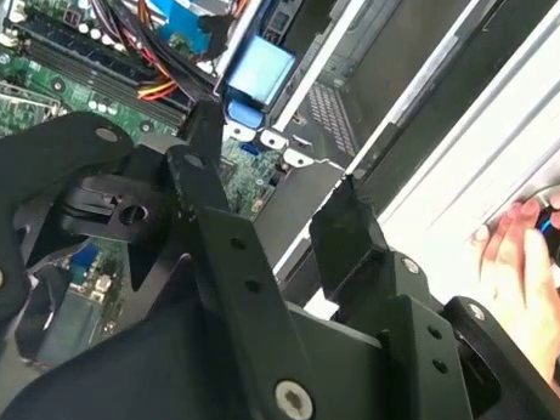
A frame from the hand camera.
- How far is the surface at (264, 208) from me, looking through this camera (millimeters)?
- ~423 mm
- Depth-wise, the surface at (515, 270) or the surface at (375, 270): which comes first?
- the surface at (375, 270)
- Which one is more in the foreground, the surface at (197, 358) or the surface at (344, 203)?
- the surface at (197, 358)
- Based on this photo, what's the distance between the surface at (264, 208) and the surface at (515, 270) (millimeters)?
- ~226 mm
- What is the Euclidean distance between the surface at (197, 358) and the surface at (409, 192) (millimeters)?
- ~402 mm
